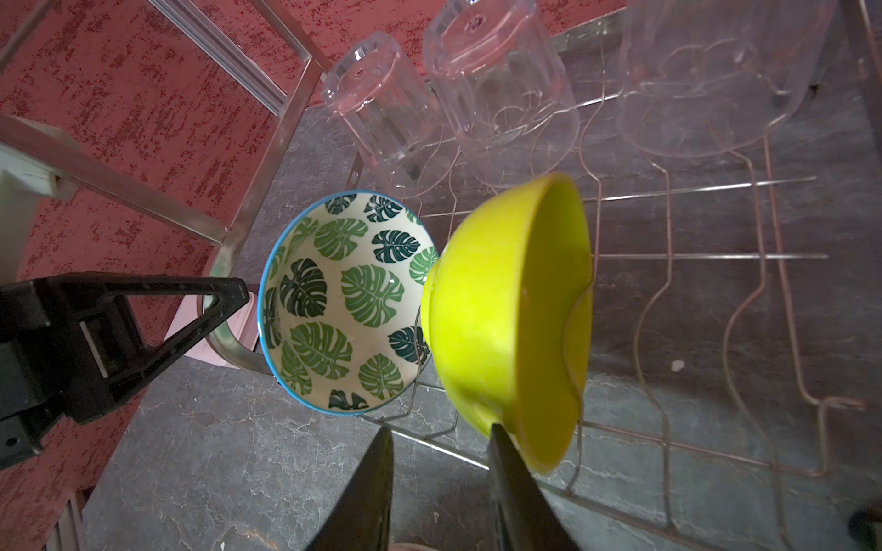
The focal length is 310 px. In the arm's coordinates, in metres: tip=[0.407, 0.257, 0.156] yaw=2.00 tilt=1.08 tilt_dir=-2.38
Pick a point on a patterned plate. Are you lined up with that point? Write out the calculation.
Patterned plate: at (353, 257)
Where the gripper would land if lowered vertically: (546, 449)
Gap right in the picture: about -0.078 m
Gap up in the picture: about 0.104 m
Picture right, in the arm's axes = (cos(yaw), sin(yaw)) = (cos(2.00), sin(2.00)) = (-0.416, 0.909)
Picture up, in the arm's axes = (-sin(yaw), cos(yaw)) = (-0.909, -0.416)
Move = gap right * picture right + gap up * picture up = -0.078 * (-0.416, 0.909) + 0.104 * (-0.909, -0.416) = (-0.062, -0.114) m
Target = tip + move = (0.407, 0.257) + (-0.062, -0.114) = (0.345, 0.143) m
Distance to move = sqrt((-0.062)^2 + (-0.114)^2) = 0.130 m
Lined up (within 0.02 m)? 0.130 >= 0.02, so no
